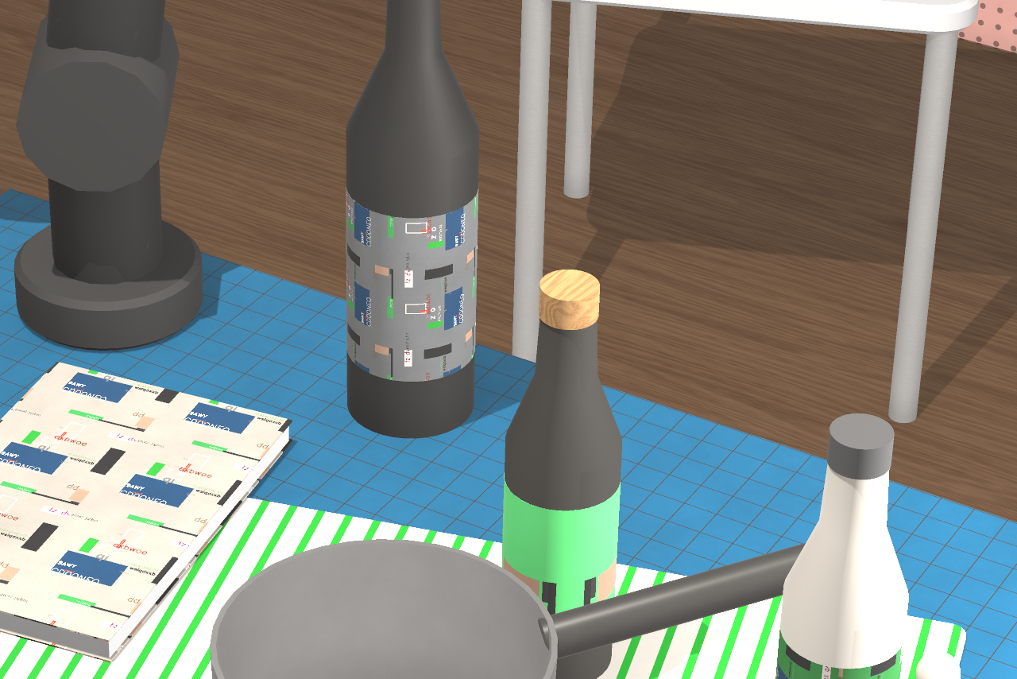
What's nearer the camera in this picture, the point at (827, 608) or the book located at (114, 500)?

point at (827, 608)

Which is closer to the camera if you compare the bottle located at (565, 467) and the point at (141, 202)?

bottle located at (565, 467)

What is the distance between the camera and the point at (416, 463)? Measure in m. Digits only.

1.88

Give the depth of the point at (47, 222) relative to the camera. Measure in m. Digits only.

2.10

